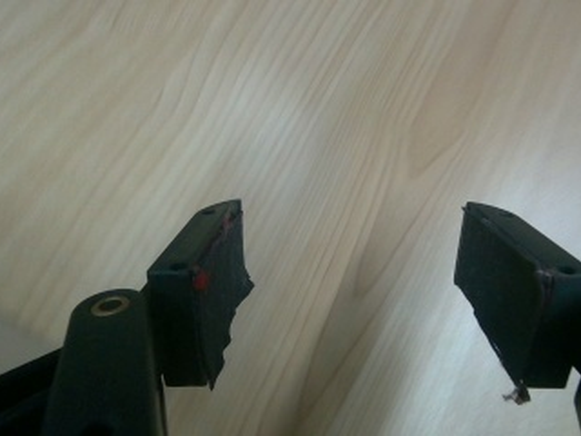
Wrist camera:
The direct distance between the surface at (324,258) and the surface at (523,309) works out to 9.5 cm.
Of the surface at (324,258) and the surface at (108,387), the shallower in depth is the surface at (108,387).
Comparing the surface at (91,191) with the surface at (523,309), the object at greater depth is the surface at (91,191).
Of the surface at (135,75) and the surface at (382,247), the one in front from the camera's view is the surface at (382,247).
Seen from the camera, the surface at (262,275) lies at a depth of 16.3 cm.
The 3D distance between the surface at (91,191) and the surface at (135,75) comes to 6.5 cm.
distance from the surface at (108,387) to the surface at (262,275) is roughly 11.0 cm
